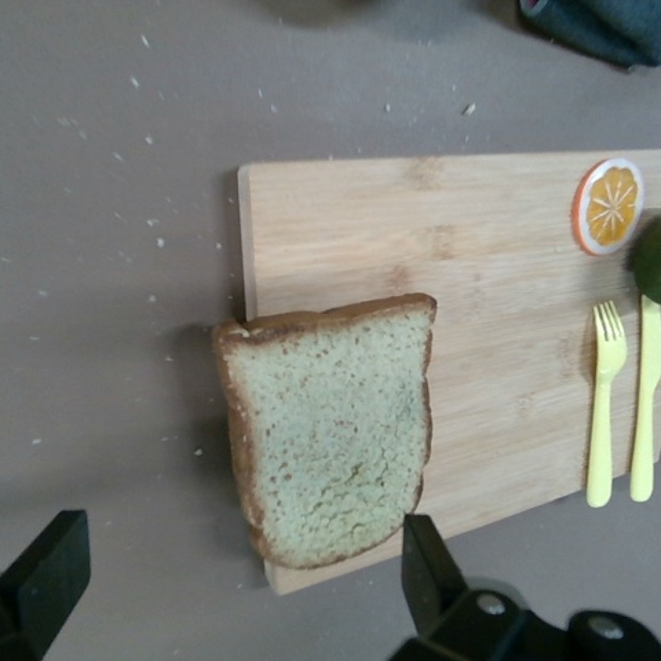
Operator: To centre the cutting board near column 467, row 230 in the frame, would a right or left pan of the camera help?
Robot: right
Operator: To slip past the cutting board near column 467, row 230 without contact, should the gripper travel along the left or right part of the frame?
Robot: left
